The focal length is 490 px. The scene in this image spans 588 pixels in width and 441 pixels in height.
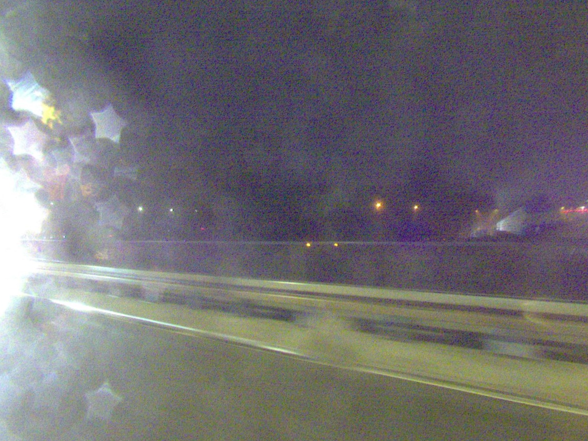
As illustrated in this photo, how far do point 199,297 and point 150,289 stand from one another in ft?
4.28

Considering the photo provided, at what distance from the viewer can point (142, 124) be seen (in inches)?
99.1

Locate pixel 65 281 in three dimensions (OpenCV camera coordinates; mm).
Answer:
(-5859, 1509, 11896)

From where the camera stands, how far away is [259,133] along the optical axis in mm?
2245

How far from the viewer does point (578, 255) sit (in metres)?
7.34

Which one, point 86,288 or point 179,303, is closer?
point 179,303

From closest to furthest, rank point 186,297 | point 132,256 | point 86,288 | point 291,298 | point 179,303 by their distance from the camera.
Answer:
point 291,298
point 179,303
point 186,297
point 86,288
point 132,256

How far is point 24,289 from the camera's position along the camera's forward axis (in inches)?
503

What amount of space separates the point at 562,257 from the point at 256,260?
6.15 meters

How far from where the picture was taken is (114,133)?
8.67 ft

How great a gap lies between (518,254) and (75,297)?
910 centimetres

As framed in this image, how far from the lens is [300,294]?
22.4ft

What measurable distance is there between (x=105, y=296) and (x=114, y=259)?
5.61 meters

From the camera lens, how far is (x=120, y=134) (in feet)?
8.27

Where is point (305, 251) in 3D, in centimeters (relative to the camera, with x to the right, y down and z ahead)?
(20, 65, 1037)

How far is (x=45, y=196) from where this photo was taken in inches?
2910

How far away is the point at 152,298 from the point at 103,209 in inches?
2878

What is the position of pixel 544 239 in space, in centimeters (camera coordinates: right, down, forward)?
(371, 27, 763)

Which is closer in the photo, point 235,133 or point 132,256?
point 235,133

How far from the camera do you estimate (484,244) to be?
8.19m

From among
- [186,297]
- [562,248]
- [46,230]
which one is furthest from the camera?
[46,230]

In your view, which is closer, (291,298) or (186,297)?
(291,298)

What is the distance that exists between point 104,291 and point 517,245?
8951 mm
